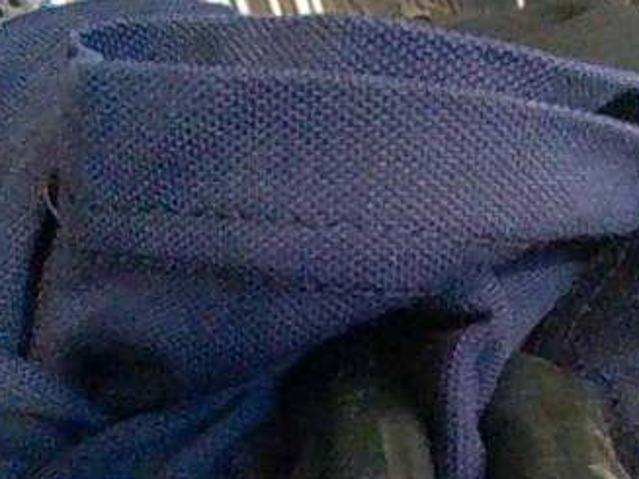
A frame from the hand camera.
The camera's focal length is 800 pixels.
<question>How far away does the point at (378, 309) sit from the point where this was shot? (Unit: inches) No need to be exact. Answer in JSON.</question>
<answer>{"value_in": 3}</answer>
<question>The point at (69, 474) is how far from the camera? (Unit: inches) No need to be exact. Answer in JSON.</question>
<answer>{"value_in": 4}</answer>
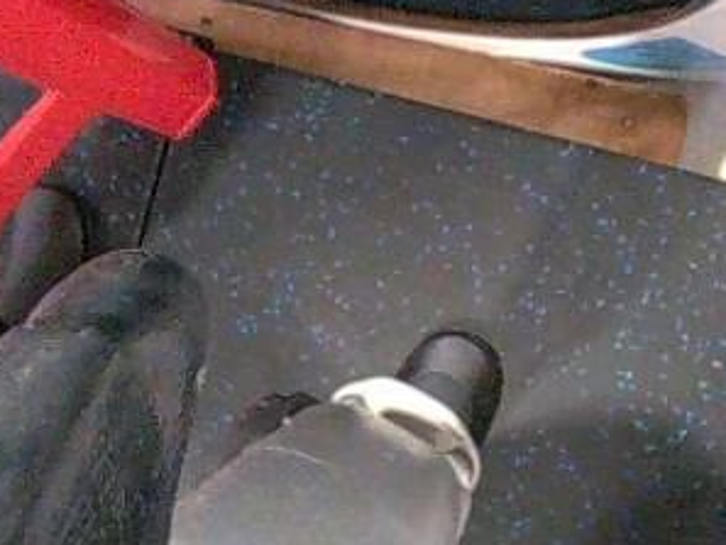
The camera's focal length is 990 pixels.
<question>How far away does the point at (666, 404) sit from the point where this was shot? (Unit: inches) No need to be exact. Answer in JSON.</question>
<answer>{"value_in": 25}</answer>
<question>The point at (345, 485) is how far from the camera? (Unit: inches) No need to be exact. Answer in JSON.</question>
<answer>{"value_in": 9}</answer>
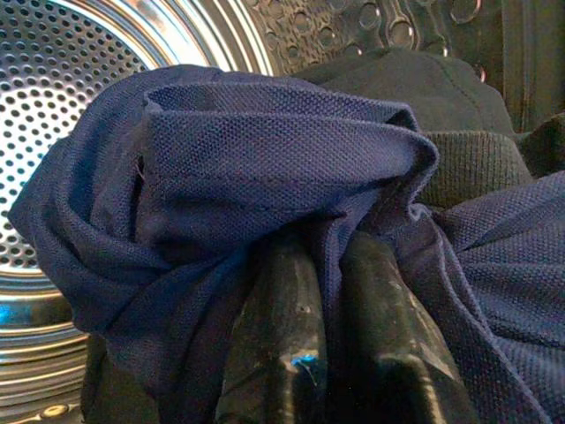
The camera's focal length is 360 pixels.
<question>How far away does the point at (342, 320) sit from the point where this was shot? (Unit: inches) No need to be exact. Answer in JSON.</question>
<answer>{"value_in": 3}</answer>
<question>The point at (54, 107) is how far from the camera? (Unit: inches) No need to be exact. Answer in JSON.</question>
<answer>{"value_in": 17}</answer>
